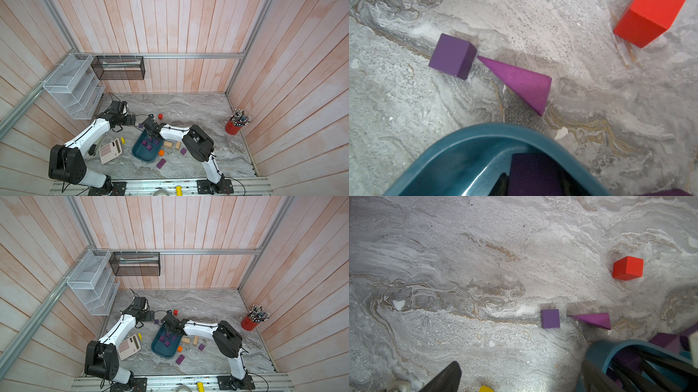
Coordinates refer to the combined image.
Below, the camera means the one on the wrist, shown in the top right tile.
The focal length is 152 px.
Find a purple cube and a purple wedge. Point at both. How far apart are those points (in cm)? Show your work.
Purple cube: at (453, 56), depth: about 13.0 cm
Purple wedge: at (524, 82), depth: about 12.2 cm
Gap across the image: about 6.5 cm
Depth gap = 13.0 - 12.2 = 0.8 cm
Straight-line distance = sqrt(gap across the image^2 + depth gap^2) = sqrt(6.5^2 + 0.8^2) = 6.5 cm
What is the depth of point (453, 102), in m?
0.140
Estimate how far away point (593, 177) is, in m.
0.065
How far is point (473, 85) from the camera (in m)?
0.141
